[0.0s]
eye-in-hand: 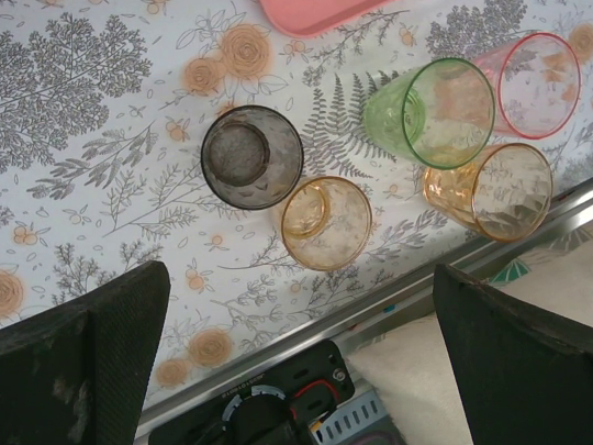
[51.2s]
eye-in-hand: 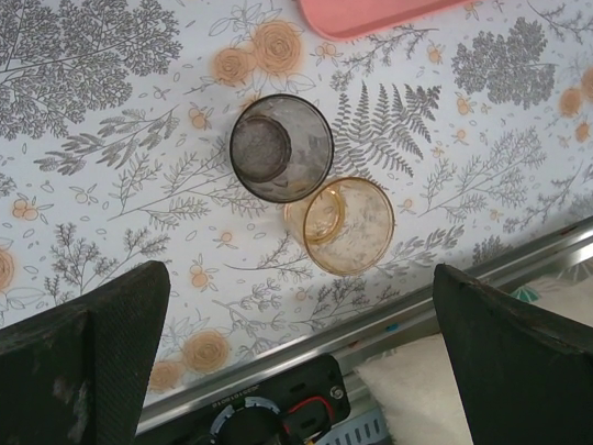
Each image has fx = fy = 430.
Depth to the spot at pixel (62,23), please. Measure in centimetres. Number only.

30.3

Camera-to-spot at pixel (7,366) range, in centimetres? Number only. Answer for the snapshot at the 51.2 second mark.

6.3

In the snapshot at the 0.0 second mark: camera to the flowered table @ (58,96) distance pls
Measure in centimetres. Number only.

32.6

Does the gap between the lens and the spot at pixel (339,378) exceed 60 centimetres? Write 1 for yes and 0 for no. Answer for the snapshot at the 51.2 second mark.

0

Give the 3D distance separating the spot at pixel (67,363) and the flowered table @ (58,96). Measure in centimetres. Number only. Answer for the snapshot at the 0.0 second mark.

30.9

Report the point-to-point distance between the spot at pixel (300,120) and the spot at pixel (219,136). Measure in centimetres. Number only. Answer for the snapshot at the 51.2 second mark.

7.1

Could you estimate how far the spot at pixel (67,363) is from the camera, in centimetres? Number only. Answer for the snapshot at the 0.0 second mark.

8.0

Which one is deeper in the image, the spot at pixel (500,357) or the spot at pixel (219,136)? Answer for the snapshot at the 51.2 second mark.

spot at pixel (219,136)

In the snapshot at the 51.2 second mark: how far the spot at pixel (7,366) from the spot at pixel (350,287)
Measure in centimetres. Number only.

36.5

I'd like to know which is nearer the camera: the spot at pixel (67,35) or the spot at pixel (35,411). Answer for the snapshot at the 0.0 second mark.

spot at pixel (35,411)

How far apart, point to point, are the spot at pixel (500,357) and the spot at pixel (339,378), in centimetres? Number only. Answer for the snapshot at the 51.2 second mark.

32.9

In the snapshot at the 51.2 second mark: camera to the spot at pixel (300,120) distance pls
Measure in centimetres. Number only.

32.5

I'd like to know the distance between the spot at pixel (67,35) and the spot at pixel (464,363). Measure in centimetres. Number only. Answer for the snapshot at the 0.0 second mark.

34.8

